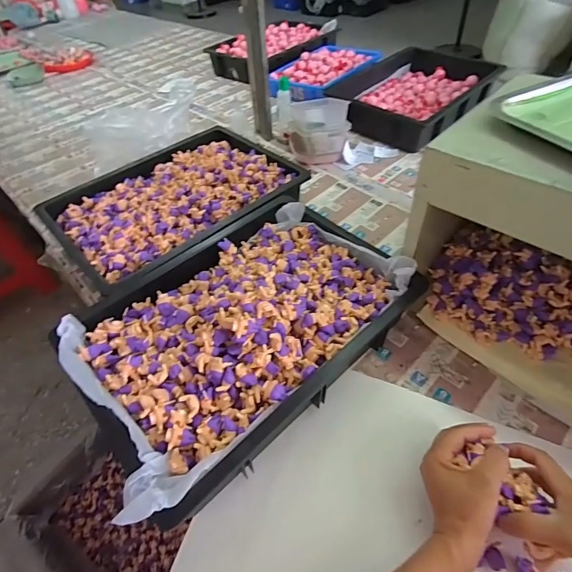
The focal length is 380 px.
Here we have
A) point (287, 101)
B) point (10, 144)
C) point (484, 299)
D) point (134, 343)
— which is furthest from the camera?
point (10, 144)

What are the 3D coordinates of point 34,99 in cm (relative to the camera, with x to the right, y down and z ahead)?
(-89.9, -66.7, 130.2)

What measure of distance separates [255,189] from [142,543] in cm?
94.9

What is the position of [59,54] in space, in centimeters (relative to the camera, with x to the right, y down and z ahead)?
(-95.2, -97.3, 152.7)

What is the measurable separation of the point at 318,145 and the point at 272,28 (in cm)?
89.2

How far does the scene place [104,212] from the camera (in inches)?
27.01

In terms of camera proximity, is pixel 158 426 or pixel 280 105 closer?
pixel 158 426

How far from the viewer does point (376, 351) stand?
0.579 meters

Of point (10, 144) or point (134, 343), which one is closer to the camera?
point (134, 343)

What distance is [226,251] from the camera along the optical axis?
0.622 m

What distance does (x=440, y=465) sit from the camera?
415 millimetres

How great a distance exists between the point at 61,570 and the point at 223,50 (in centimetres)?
156.1

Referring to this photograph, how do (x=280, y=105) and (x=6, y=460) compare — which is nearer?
(x=280, y=105)

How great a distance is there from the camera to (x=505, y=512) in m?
0.398

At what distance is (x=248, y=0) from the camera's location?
78.0 cm

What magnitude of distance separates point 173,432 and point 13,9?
8.819 feet

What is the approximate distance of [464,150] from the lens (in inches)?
17.42

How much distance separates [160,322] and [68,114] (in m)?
1.050

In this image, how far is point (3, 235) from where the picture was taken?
1501 mm

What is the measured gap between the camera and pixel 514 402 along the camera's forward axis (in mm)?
526

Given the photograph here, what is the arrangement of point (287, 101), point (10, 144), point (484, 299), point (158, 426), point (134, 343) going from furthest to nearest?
point (10, 144) > point (287, 101) > point (484, 299) > point (134, 343) > point (158, 426)

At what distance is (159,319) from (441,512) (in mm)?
408

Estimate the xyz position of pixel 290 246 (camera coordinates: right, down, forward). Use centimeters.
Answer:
(0.6, -6.6, 62.6)
